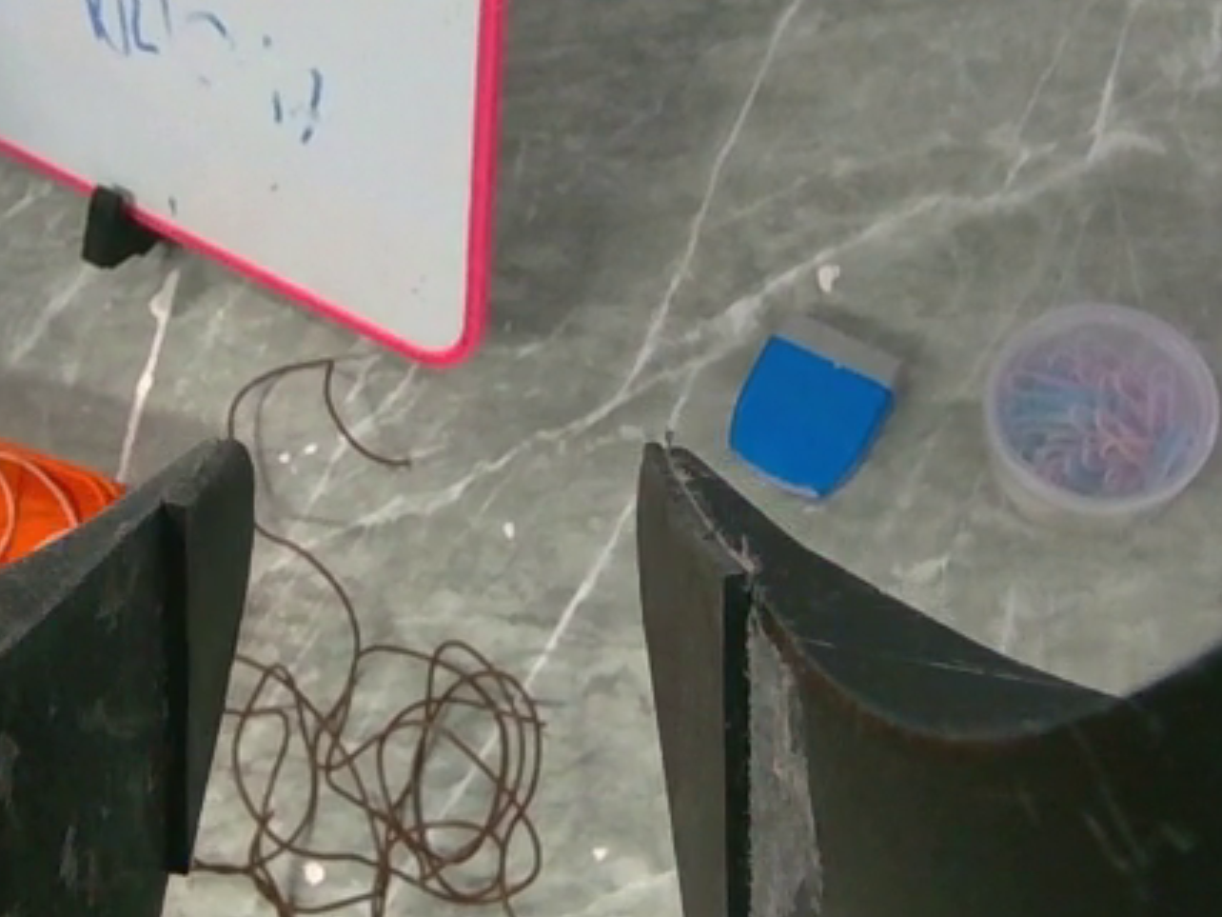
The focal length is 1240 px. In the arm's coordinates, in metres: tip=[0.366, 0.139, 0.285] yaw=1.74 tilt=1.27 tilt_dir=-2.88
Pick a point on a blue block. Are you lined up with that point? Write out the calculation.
Blue block: at (817, 395)
Where the gripper would land if lowered vertically: (724, 686)
Gap right in the picture ≈ 0.038 m
Gap up in the picture ≈ 0.087 m
Picture right, in the arm's axes = (cos(yaw), sin(yaw)) = (cos(1.74), sin(1.74)) = (-0.168, 0.986)
Picture up, in the arm's axes = (-sin(yaw), cos(yaw)) = (-0.986, -0.168)
Move = gap right × picture right + gap up × picture up = 0.038 × (-0.168, 0.986) + 0.087 × (-0.986, -0.168) = (-0.092, 0.023) m
Target = tip + move = (0.366, 0.139) + (-0.092, 0.023) = (0.274, 0.162) m
Distance to move = √((-0.092)² + 0.023²) = 0.095 m
Lined up (within 0.02 m)? 0.095 ≥ 0.02, so no
